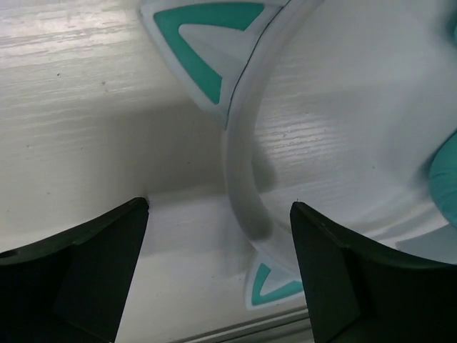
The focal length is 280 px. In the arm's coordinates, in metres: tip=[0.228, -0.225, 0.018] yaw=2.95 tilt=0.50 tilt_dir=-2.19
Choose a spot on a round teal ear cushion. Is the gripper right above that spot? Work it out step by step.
Round teal ear cushion: at (443, 171)
Spot straight below the gripper: (213, 196)
Error right in the picture: about 0.130 m
Error up in the picture: about 0.013 m
Picture right, in the arm's axes = (cos(yaw), sin(yaw)) = (cos(2.95), sin(2.95)) = (-0.982, 0.190)
Picture up, in the arm's axes = (-sin(yaw), cos(yaw)) = (-0.190, -0.982)
Move = error right * picture right + error up * picture up = 0.130 * (-0.982, 0.190) + 0.013 * (-0.190, -0.982) = (-0.130, 0.012) m
Goal = tip + move = (0.228, -0.225) + (-0.130, 0.012) = (0.098, -0.213) m
Distance to move = sqrt((-0.130)^2 + 0.012^2) = 0.131 m
Lined up (within 0.02 m)? 0.131 >= 0.02, so no
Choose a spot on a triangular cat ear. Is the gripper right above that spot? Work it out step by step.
Triangular cat ear: at (205, 39)
Spot straight below the gripper: (213, 196)
Error right in the picture: about -0.003 m
Error up in the picture: about 0.081 m
Picture right, in the arm's axes = (cos(yaw), sin(yaw)) = (cos(2.95), sin(2.95)) = (-0.982, 0.190)
Picture up, in the arm's axes = (-sin(yaw), cos(yaw)) = (-0.190, -0.982)
Move = error right * picture right + error up * picture up = -0.003 * (-0.982, 0.190) + 0.081 * (-0.190, -0.982) = (-0.012, -0.080) m
Goal = tip + move = (0.228, -0.225) + (-0.012, -0.080) = (0.216, -0.305) m
Distance to move = sqrt((-0.012)^2 + (-0.080)^2) = 0.081 m
Lined up (within 0.02 m)? 0.081 >= 0.02, so no
